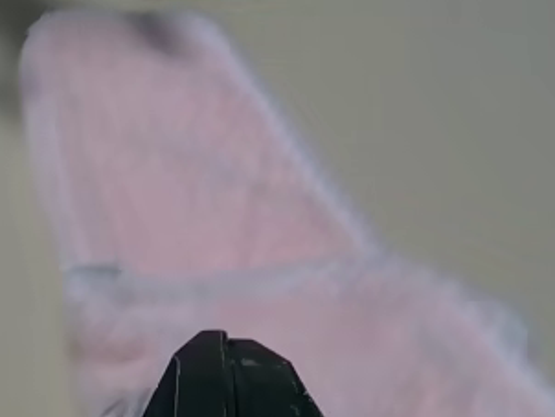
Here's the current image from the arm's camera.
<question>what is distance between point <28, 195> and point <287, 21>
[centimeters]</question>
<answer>24.3</answer>
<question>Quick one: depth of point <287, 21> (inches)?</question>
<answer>18.8</answer>
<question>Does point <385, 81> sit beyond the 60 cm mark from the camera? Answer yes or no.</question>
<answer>no</answer>
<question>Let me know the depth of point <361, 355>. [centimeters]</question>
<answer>21.3</answer>
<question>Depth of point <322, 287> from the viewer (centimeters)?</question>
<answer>22.9</answer>
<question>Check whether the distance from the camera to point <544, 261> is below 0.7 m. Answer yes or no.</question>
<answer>yes</answer>
